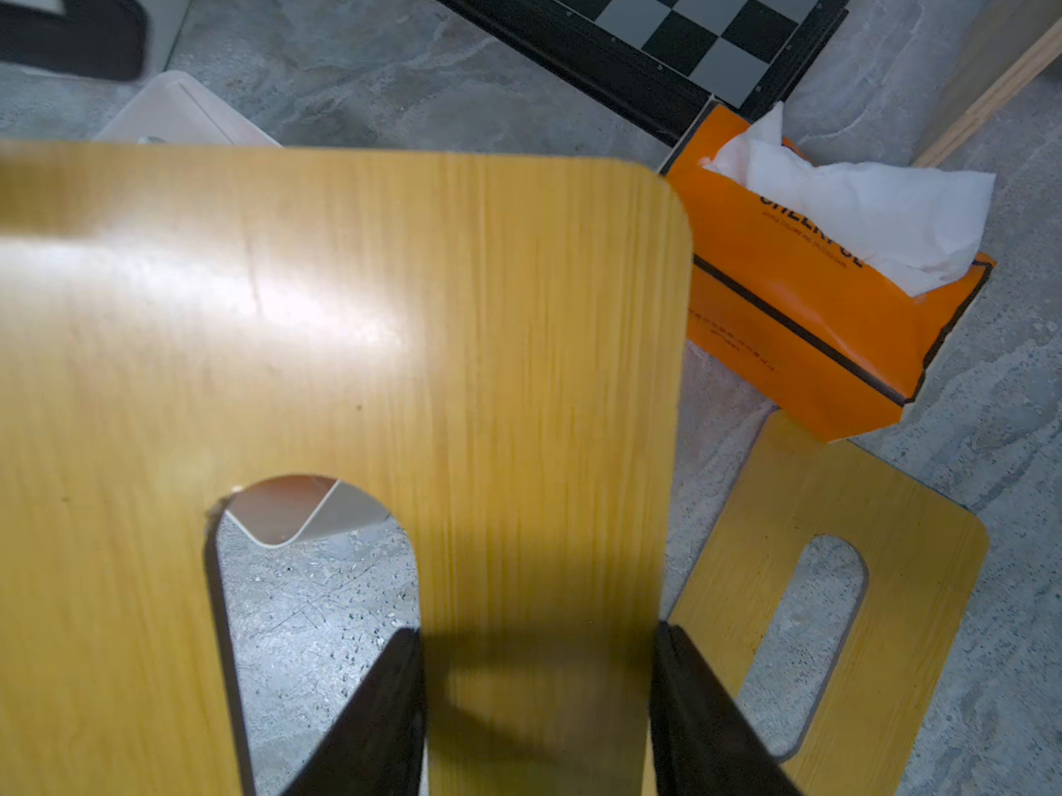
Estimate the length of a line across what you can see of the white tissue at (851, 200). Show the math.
Physical size ~ 12.4 cm
Edge pixels: (717, 155), (979, 244)
Size in pixels = sqrt((979 - 717)**2 + (244 - 155)**2) = 277 px
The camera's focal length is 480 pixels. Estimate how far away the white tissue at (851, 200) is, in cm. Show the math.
Depth = focal length * physical size / size in pixels = 480 * 12.4 / 277 = 21.5 cm
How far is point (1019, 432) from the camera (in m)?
0.277
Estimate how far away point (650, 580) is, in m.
0.080
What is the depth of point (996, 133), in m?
0.310
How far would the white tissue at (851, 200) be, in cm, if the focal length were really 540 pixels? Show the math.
Depth = focal length * physical size / size in pixels = 540 * 12.4 / 277 = 24.2 cm
